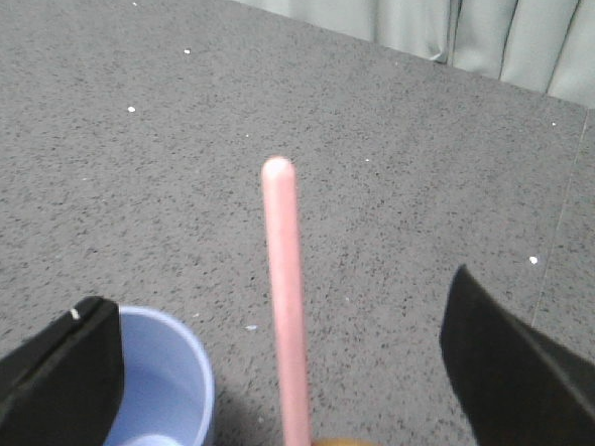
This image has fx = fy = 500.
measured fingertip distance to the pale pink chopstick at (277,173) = 3.7 centimeters
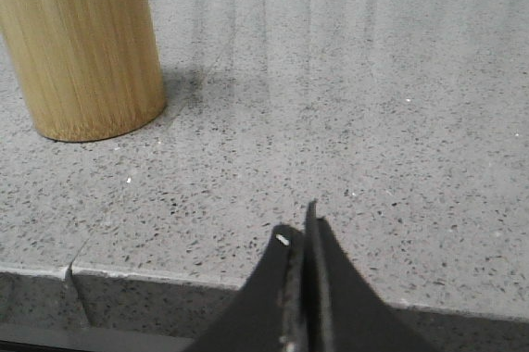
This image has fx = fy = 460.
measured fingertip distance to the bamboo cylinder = 18.4 centimeters
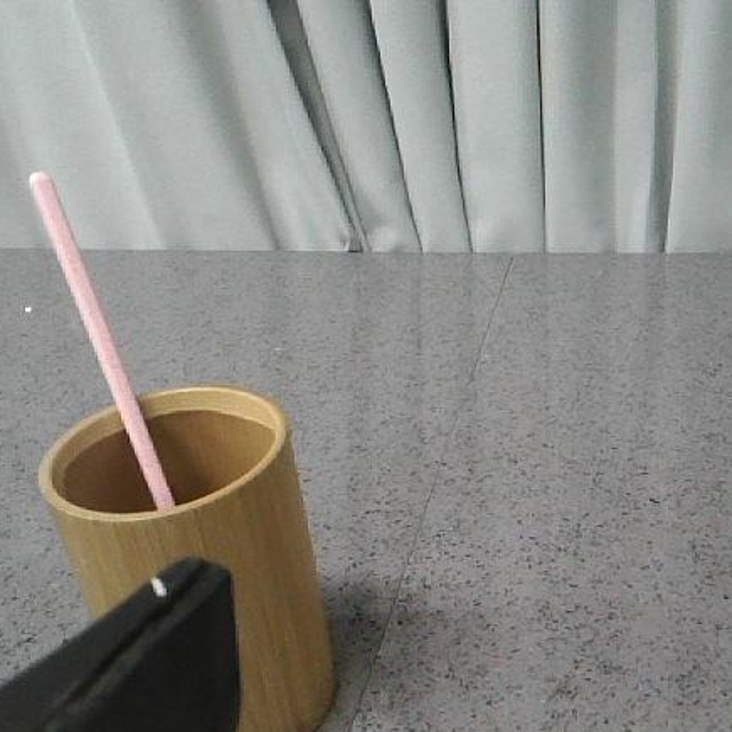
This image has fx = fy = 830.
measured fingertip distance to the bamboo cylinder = 23.4 centimeters
